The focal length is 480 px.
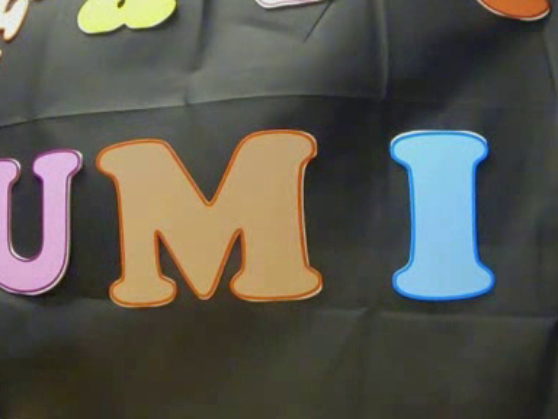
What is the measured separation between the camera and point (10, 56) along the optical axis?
91.5 cm

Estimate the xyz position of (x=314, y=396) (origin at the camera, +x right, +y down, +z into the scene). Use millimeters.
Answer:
(58, 318, 677)

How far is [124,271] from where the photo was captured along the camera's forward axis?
75.9cm

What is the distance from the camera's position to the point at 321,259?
0.70 m

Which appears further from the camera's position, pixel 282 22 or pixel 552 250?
pixel 282 22

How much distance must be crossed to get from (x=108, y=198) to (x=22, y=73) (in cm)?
42.6

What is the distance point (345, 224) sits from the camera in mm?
700

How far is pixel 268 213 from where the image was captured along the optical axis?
0.72m

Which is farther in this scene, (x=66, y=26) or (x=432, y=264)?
(x=66, y=26)

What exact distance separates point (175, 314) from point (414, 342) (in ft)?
1.24

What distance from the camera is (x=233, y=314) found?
2.347 feet

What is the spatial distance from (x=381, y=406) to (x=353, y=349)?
0.11m

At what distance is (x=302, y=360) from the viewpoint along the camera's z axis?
0.69 meters

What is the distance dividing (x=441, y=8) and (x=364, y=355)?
65.9 centimetres

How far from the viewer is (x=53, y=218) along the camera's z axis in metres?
0.80

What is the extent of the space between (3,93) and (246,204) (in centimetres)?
63.2

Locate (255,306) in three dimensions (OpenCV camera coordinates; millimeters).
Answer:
(-35, 164, 711)

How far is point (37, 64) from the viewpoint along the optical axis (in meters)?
0.89

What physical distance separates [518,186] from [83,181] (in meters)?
0.71

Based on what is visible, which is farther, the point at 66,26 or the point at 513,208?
the point at 66,26

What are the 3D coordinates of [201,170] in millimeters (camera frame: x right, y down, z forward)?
(-121, -73, 753)
